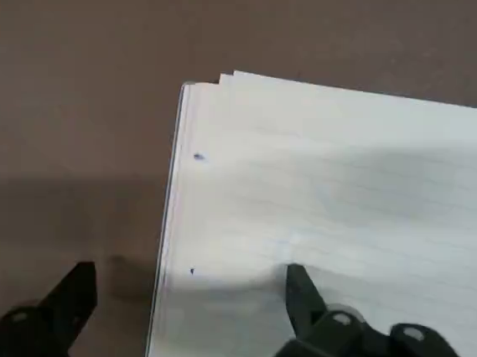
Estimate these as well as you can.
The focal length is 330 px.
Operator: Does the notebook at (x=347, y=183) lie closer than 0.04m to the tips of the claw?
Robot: Nope.
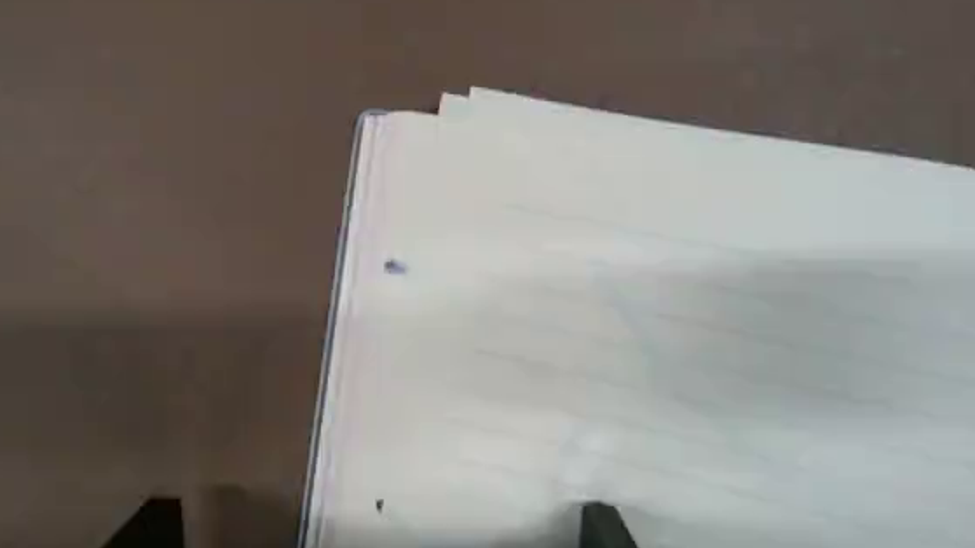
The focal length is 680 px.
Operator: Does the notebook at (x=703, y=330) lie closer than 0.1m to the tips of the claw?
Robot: Yep.
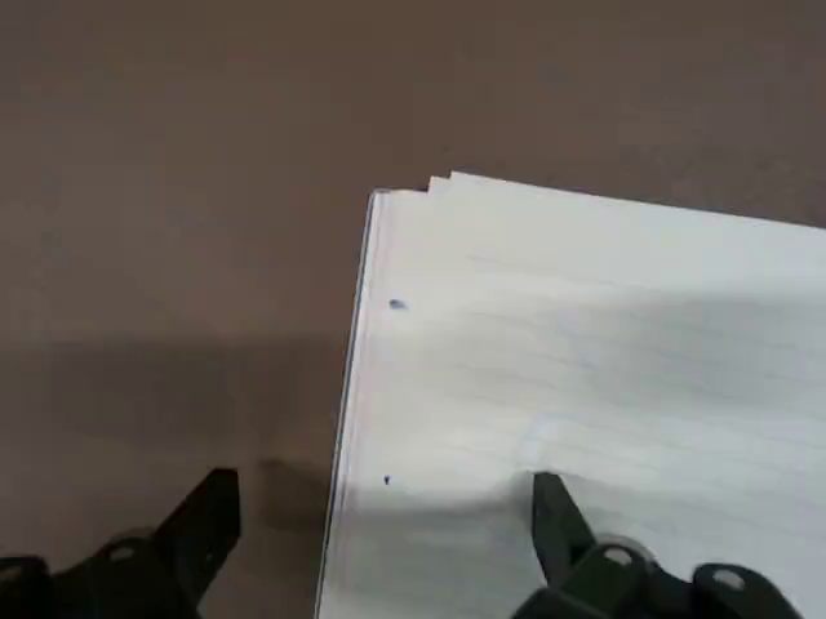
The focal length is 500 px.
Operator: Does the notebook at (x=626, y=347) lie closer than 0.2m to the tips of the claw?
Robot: Yep.
